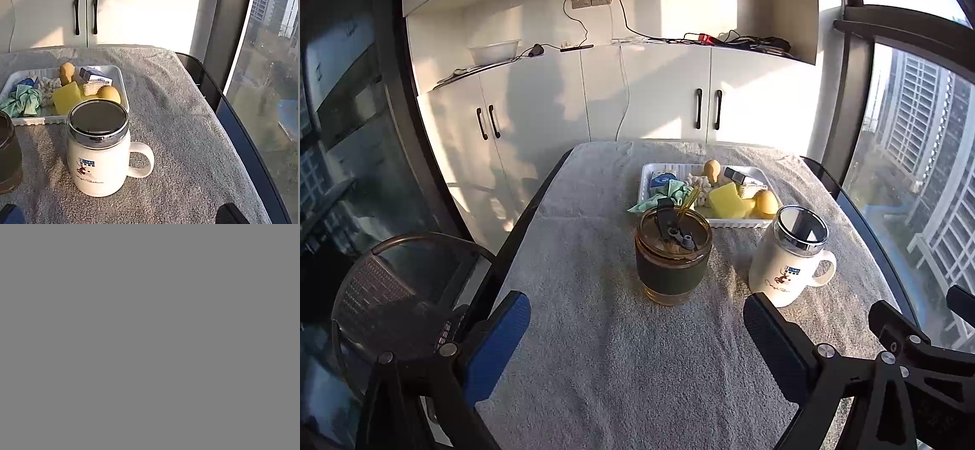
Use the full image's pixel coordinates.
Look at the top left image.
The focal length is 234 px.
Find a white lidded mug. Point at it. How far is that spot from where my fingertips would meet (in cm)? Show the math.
Where the fingertips would meet: pixel (121, 203), depth ≈ 12.9 cm
White lidded mug: pixel (99, 154), depth ≈ 27.8 cm
Forward = object depth - fingertip depth = 27.8 - 12.9 = 14.9 cm
Right of the fingertips ≈ -2.4 cm
Down from the fingertips ≈ -1.7 cm
Straight-line distance = √(forward² + right² + down²) = √(14.9² + (-2.4)² + (-1.7)²) = 15.2 cm
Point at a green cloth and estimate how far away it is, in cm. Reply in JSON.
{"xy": [22, 102], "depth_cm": 42.2}
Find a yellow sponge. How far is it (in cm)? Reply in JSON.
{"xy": [66, 97], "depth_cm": 44.2}
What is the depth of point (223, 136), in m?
0.45
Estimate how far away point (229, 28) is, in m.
0.70
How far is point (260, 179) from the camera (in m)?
0.38
